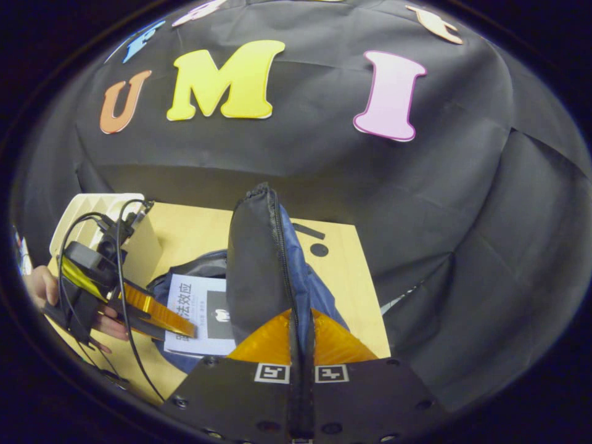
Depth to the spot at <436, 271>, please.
693 mm
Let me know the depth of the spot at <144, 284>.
378 mm
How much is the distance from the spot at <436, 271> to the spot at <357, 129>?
705 mm
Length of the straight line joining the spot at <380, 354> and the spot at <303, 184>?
555 mm
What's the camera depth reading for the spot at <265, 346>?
87 mm
